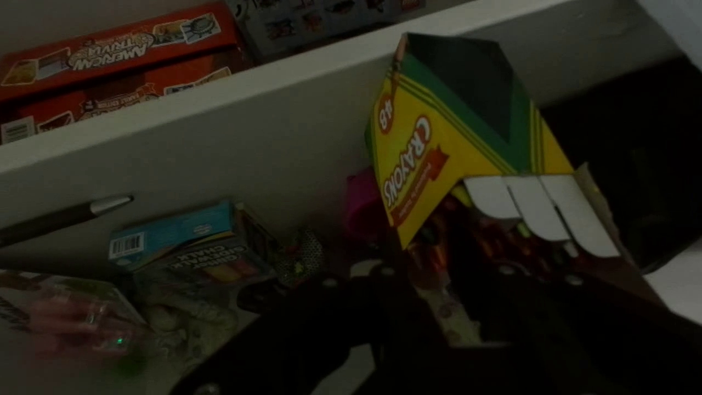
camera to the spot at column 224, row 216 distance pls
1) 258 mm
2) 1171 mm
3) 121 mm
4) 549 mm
1) 258 mm
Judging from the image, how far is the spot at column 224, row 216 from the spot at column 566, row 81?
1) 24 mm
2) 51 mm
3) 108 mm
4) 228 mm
4) 228 mm
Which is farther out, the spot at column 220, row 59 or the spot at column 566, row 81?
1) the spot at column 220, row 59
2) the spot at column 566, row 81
1) the spot at column 220, row 59
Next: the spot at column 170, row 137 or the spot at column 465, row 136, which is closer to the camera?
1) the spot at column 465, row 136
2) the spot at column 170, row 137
1) the spot at column 465, row 136
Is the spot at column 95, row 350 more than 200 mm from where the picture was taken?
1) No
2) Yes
2) Yes
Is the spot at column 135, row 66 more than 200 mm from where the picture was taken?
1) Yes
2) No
1) Yes
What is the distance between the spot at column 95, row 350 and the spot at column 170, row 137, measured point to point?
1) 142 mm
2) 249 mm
2) 249 mm
